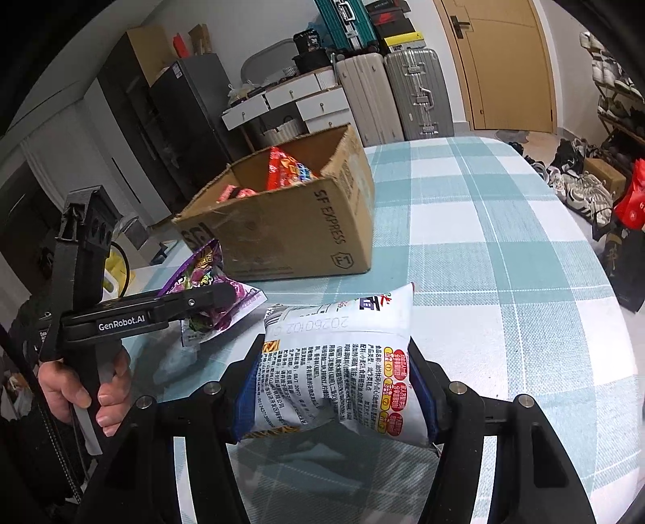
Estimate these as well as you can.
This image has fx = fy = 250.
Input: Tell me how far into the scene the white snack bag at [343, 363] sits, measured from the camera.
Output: 8.3 cm
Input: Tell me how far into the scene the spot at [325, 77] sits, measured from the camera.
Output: 132.4 cm
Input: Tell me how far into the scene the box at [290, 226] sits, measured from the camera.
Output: 21.0 cm
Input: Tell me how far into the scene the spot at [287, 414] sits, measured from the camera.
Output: 8.5 cm
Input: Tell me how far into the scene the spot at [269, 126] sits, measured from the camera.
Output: 180.8 cm
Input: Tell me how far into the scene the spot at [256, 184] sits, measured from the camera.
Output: 36.4 cm
